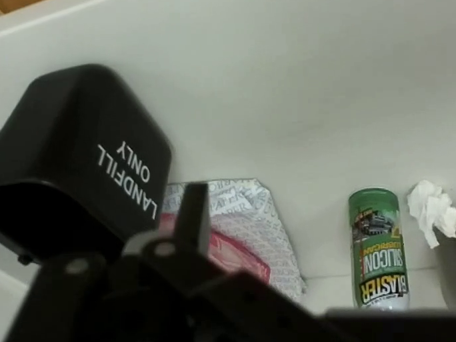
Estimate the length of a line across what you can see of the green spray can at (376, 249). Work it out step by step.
Physical size: about 6.2 cm
Endpoints: (351, 251), (404, 248)
Size in the image = sqrt((404 - 351)^2 + (251 - 248)^2) = 53 px
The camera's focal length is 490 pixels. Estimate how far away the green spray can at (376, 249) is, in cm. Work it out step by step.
Distance = focal length * physical size / size in the image = 490 * 6.2 / 53 = 57.3 cm
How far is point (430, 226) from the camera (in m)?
0.62
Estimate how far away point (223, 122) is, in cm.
56.5
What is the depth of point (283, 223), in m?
0.73
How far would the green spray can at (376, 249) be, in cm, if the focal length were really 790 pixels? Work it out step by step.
Distance = focal length * physical size / size in the image = 790 * 6.2 / 53 = 92.4 cm
